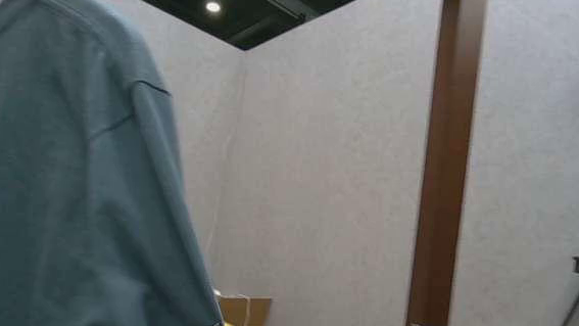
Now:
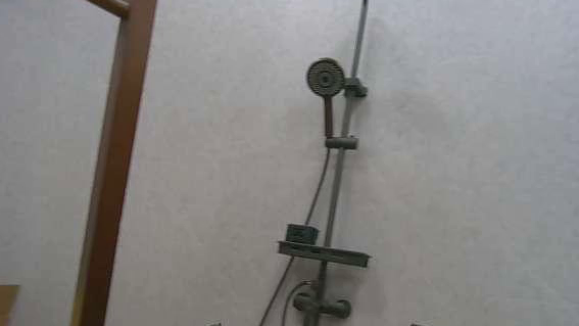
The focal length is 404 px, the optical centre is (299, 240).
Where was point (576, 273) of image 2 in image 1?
out of view
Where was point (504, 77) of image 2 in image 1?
out of view
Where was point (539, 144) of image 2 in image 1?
out of view
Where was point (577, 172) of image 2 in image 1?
out of view
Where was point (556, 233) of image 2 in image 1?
out of view
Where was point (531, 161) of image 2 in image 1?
out of view
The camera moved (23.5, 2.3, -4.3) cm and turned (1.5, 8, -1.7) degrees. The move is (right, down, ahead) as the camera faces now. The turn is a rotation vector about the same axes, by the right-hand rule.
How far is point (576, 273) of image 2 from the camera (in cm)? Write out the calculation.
Match in image 1: out of view, so can't triangulate
Estimated depth ≈ 112.4 cm
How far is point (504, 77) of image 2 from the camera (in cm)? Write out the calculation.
Match in image 1: out of view, so can't triangulate
Estimated depth ≈ 122.2 cm
